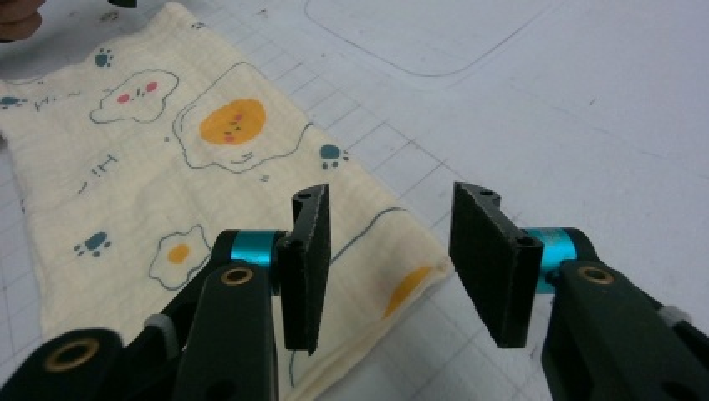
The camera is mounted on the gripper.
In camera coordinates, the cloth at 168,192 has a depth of 18.4 centimetres.
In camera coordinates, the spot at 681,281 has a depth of 11.7 centimetres.
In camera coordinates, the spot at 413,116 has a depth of 18.0 centimetres.
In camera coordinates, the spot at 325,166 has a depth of 16.9 centimetres.
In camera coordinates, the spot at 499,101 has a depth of 17.6 centimetres.
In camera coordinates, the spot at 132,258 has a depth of 16.5 centimetres.
